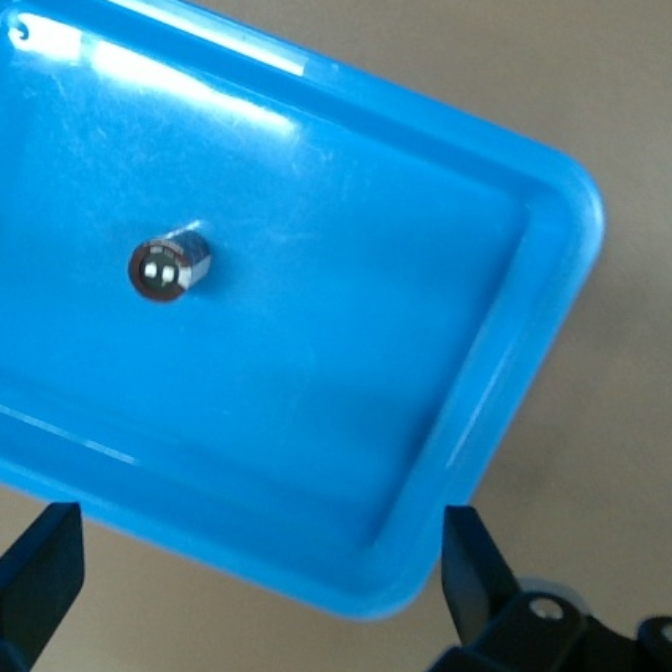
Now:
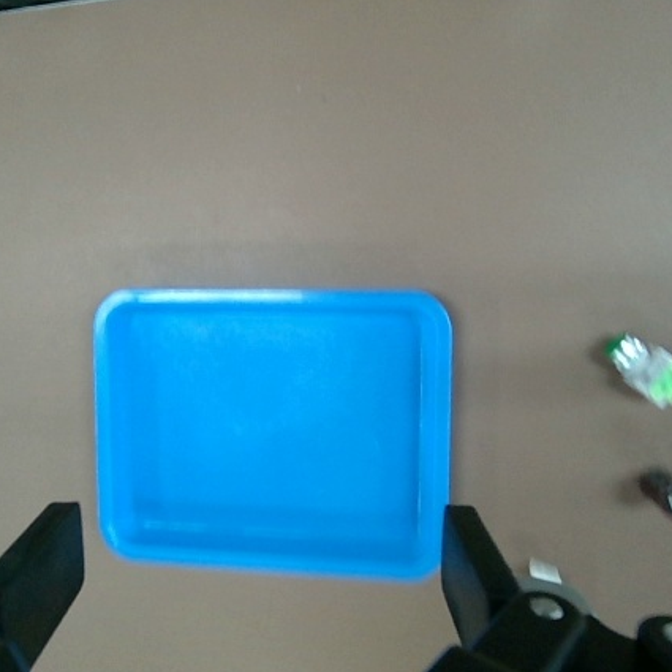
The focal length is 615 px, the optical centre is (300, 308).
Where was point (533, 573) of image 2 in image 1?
hidden
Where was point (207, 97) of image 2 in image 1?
out of view
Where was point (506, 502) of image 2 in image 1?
[532, 541]
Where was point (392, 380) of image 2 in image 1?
[443, 297]
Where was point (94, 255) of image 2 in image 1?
out of view
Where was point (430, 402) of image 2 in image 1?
[496, 359]
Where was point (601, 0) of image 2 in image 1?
out of view
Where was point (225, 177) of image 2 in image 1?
out of view
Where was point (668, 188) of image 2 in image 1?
out of view
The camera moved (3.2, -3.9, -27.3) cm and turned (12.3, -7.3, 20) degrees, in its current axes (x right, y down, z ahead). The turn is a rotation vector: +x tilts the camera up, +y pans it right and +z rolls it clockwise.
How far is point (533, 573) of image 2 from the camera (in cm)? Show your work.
In image 1: hidden, so can't triangulate
Depth ≈ 56.4 cm
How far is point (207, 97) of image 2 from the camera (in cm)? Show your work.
In image 1: out of view, so can't triangulate
Depth ≈ 58.4 cm
